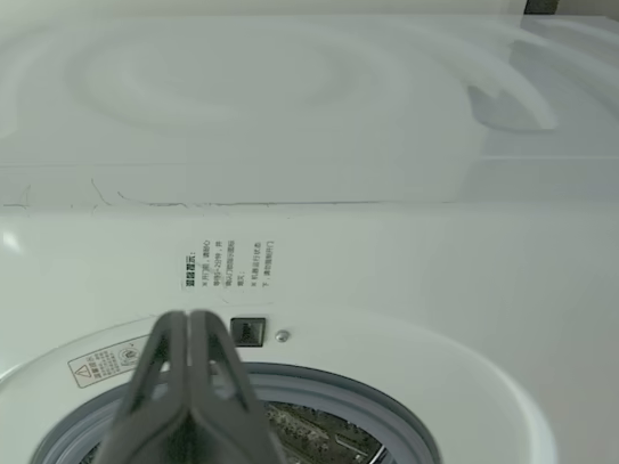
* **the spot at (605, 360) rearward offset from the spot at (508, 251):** 6.1 cm
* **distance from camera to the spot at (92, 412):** 37.2 cm
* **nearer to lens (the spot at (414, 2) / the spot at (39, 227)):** the spot at (39, 227)
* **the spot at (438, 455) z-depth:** 46.2 cm
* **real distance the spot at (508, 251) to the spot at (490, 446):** 20.1 cm
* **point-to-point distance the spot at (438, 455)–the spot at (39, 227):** 35.5 cm
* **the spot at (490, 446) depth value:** 45.9 cm
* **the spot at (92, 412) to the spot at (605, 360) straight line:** 34.1 cm
